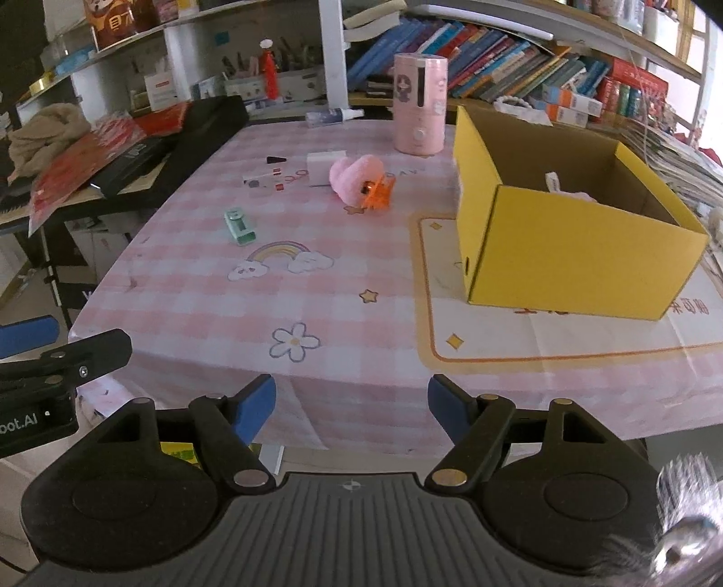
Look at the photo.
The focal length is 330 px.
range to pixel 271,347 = 26.3 cm
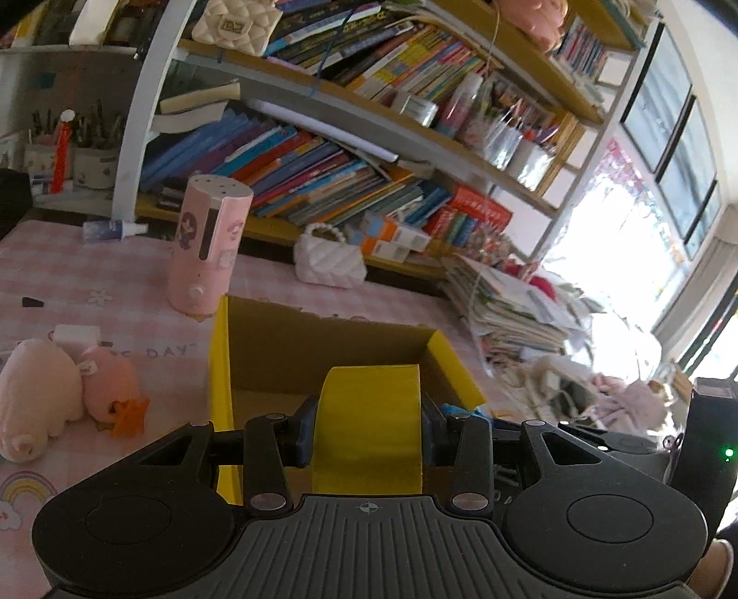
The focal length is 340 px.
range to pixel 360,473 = 10.9 cm
